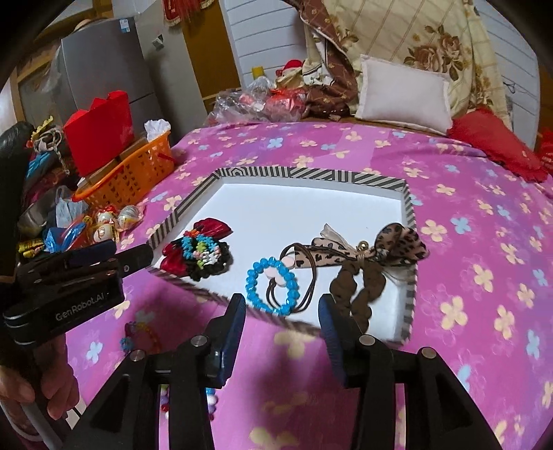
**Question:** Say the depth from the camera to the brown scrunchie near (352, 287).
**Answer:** About 17.9cm.

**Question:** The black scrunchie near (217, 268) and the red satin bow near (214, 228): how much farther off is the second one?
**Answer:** About 4.8cm.

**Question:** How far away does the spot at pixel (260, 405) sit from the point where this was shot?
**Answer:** About 14.2cm.

